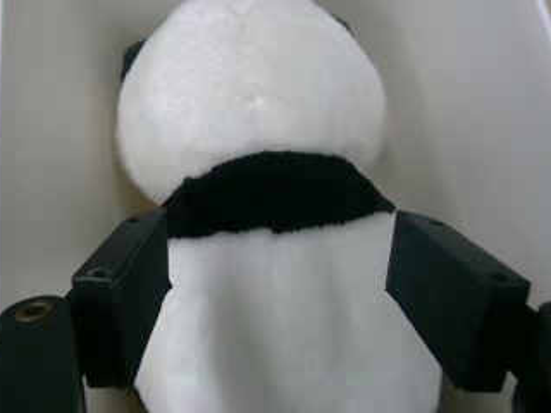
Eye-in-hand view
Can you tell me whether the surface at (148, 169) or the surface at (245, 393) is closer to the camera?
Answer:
The surface at (245, 393)
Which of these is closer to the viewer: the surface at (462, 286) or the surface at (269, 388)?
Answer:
The surface at (462, 286)
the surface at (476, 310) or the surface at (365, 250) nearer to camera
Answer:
The surface at (476, 310)
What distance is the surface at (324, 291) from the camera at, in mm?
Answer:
139 millimeters
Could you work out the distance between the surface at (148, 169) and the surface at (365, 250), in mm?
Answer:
103 millimeters
